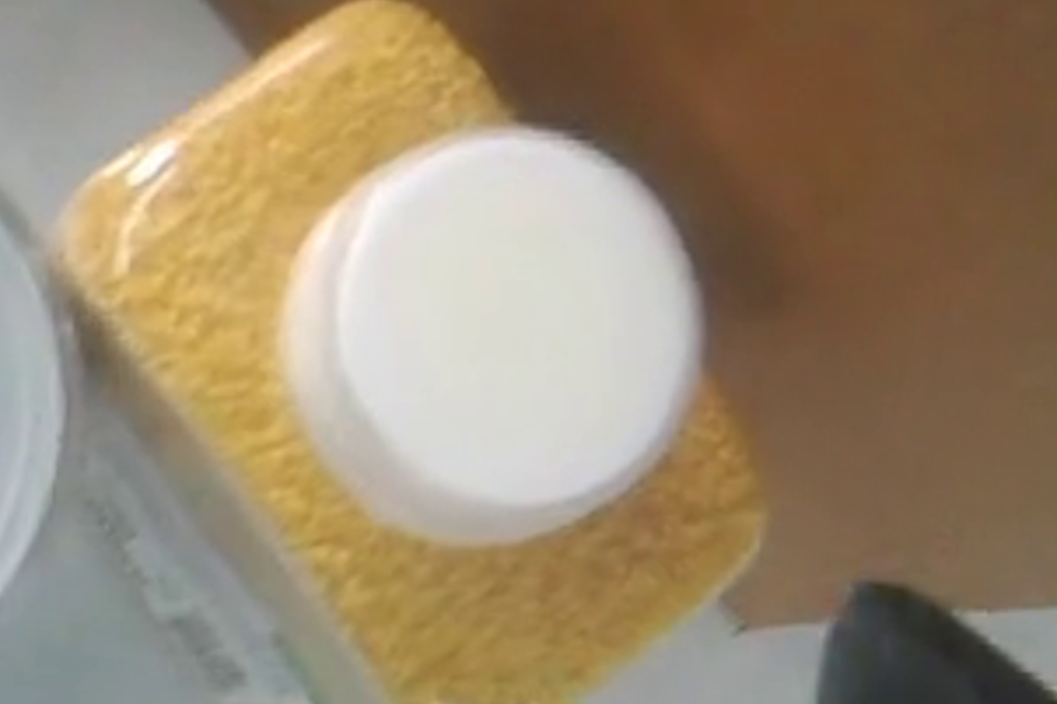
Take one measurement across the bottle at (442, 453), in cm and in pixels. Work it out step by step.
Physical span ≈ 8.0 cm
Edges: (181, 121), (614, 672)
Apparent span = √((614 - 181)² + (672 - 121)²) = 701 px
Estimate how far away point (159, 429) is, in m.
0.21
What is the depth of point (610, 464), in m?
0.17
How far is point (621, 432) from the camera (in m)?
0.17
